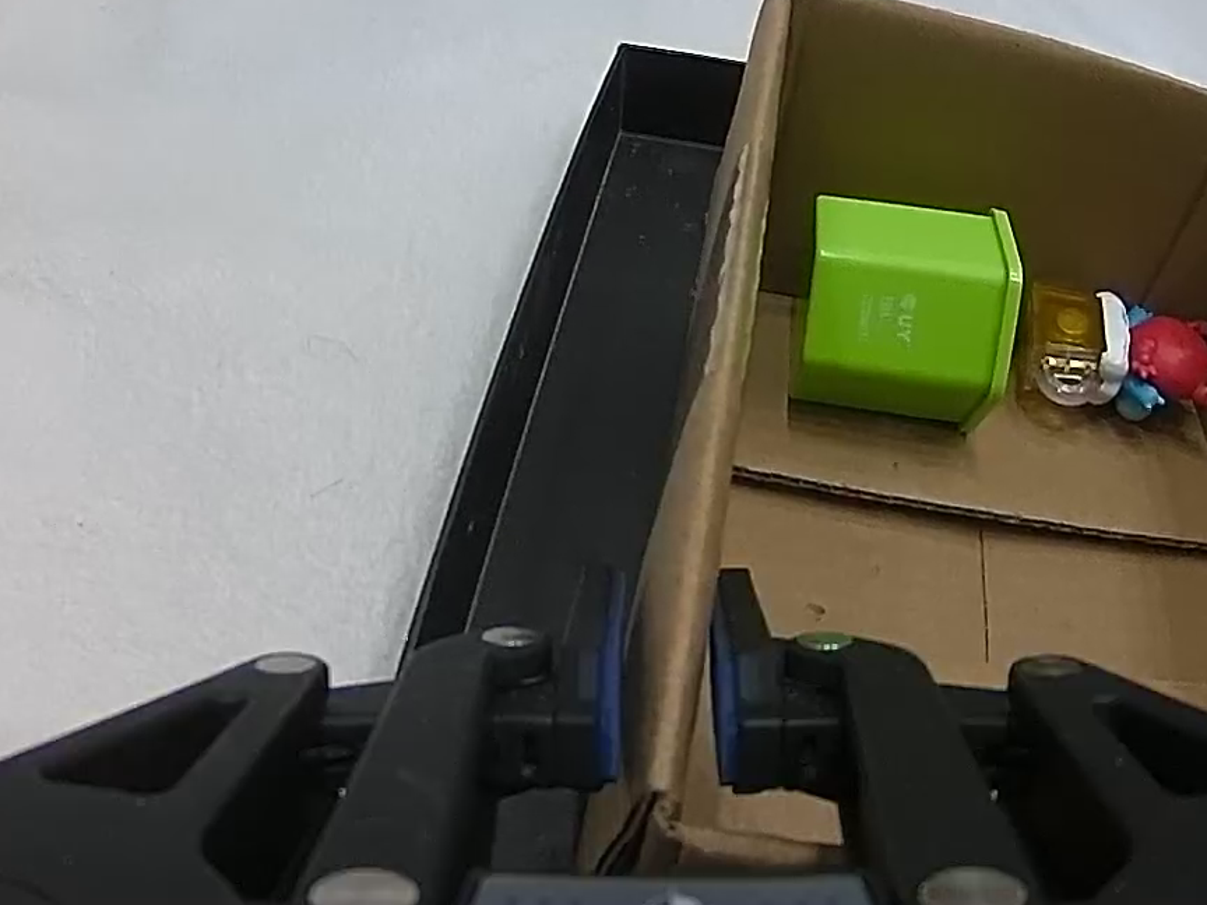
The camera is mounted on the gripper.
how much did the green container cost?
i can't tell its price from the photo.

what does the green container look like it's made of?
it looks like it's made of plastic.

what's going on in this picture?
a black two-fingered gripper is positioned around the edge of an open box that holds a green container and a small colorful toy-like item, with a black tray and a white surface beside it.

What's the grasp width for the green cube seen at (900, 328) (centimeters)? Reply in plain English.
I'd put it at 4.9cm.

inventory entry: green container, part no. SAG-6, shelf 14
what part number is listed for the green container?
SAG-6

